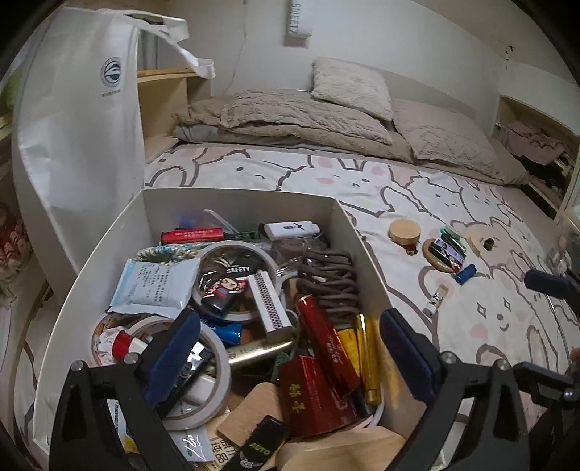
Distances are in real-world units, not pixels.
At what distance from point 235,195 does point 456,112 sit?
1.481m

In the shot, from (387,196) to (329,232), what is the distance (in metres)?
0.327

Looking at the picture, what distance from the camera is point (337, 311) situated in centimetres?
18.4

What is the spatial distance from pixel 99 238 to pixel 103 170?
0.085 metres

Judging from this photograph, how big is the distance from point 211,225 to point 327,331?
0.198 metres

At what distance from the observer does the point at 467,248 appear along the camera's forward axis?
398mm

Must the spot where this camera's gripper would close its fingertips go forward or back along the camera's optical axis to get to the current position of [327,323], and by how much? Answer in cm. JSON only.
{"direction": "forward", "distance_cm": 2.5}

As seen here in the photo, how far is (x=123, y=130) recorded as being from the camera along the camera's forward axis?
22.5 cm

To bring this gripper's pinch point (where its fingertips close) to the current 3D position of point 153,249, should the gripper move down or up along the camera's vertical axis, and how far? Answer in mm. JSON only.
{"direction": "up", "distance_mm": 34}

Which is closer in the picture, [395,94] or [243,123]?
[243,123]

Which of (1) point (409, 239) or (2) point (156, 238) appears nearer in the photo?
(2) point (156, 238)

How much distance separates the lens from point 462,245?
1.294ft

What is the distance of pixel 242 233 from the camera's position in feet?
0.866

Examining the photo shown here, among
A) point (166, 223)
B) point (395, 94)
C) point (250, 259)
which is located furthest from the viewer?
point (395, 94)

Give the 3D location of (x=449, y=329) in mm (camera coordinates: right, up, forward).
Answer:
(241, -120, 251)

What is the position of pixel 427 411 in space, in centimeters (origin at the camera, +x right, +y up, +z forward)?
(4.3, -5.0, 4.3)

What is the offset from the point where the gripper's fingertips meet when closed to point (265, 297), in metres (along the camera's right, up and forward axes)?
(-0.018, -0.006, 0.049)

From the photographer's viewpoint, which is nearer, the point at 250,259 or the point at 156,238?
the point at 250,259

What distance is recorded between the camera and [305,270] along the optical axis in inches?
8.02

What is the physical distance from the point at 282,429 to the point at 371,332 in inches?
4.14

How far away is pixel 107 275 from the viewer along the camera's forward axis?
0.548ft

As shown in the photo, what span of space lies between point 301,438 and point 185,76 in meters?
1.049

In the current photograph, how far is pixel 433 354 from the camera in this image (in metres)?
0.066

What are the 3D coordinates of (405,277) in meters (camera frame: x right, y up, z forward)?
(0.195, -0.048, 0.330)

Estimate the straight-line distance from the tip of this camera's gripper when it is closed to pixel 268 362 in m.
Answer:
0.061

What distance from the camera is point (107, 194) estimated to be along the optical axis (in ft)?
0.687

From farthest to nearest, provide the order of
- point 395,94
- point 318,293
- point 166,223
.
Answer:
point 395,94 > point 166,223 > point 318,293
